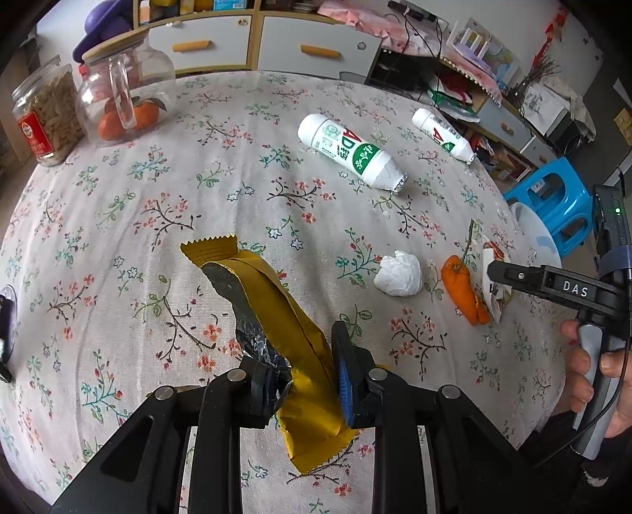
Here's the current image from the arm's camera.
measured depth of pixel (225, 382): 70 mm
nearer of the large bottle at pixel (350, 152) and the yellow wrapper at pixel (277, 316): the yellow wrapper
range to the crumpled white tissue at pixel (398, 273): 164 mm
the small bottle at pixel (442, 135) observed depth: 286 mm
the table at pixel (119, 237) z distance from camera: 144 mm
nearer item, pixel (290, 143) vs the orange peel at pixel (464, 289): the orange peel at pixel (464, 289)
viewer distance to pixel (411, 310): 172 mm
